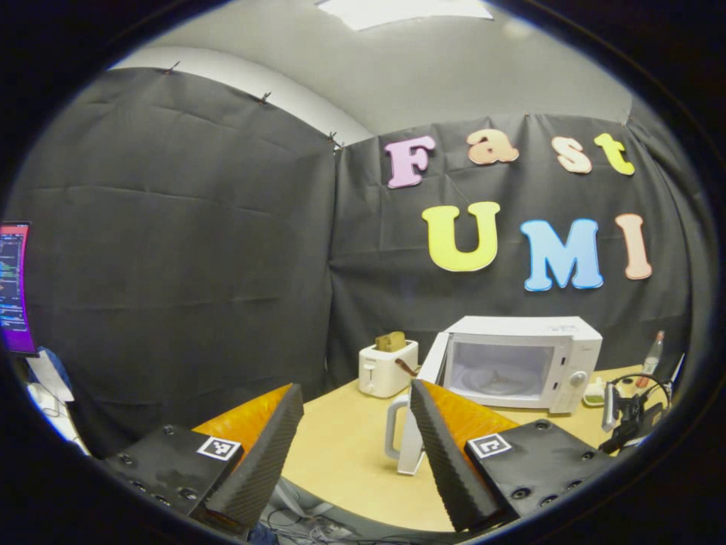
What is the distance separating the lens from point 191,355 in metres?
0.640

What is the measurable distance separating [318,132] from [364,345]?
149.0cm

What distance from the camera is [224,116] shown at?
784 mm

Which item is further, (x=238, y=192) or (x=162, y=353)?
(x=238, y=192)

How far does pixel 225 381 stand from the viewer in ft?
2.352

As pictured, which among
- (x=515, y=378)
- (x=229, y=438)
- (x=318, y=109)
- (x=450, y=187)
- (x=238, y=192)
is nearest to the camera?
(x=229, y=438)

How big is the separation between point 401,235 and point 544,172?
2.600 feet

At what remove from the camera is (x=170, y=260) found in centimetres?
63.3

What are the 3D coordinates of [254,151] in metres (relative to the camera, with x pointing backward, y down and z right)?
(-0.934, -0.663, -0.511)

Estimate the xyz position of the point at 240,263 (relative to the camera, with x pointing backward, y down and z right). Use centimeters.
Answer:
(-86.0, -4.1, -47.7)

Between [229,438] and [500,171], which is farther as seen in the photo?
[500,171]

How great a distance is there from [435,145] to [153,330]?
5.135 ft

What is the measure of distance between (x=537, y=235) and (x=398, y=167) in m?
0.817

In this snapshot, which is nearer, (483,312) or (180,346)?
(180,346)

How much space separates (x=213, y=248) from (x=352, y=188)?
33.97 inches

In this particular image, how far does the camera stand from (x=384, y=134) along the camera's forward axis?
1294 mm

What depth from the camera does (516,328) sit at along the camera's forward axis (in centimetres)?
55.0

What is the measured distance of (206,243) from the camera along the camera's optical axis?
75.1 centimetres

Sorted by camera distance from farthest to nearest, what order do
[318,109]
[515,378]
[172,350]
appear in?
[318,109] → [172,350] → [515,378]

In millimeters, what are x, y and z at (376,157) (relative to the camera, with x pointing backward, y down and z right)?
(-1272, -764, 87)

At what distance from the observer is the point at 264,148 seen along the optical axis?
0.976 m

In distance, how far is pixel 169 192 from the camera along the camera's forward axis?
2.054 feet

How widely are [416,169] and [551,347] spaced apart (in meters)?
1.097
